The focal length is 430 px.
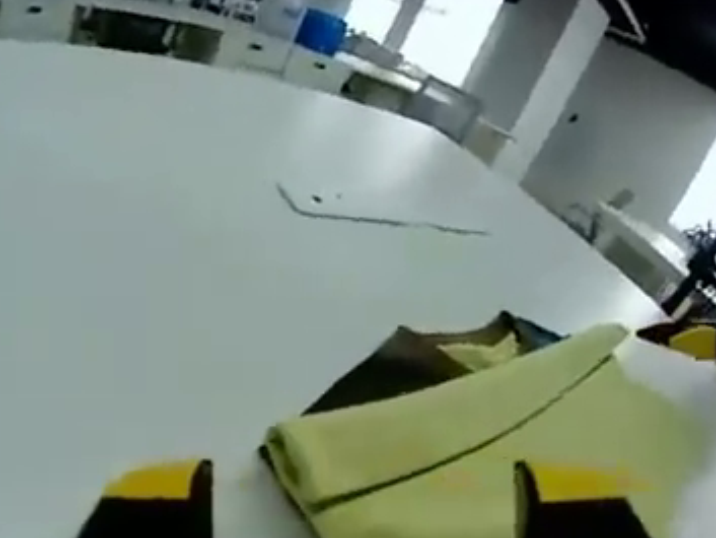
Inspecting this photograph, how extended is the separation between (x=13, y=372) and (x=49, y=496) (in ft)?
0.199

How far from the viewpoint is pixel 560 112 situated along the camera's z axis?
4280mm

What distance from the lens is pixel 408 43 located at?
5.790 meters

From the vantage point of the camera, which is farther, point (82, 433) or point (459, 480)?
point (459, 480)

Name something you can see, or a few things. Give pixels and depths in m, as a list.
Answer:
- yellow-green garment (504, 480): 0.198 m

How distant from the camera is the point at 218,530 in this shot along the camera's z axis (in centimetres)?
12.8

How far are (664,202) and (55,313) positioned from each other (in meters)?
5.178

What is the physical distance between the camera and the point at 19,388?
0.429 feet

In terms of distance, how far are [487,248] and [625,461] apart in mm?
307

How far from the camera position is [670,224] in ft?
12.454

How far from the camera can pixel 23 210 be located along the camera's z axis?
21.6 cm

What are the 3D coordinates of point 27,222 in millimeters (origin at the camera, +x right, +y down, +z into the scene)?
(-208, -31, 209)

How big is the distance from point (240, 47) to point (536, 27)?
3452 mm

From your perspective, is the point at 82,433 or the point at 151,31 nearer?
the point at 82,433

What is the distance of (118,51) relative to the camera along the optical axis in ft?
2.173

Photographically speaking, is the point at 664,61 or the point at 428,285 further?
the point at 664,61

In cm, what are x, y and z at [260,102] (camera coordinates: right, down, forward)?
(-16.0, -27.5, 65.7)

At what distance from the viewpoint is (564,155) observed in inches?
183.79
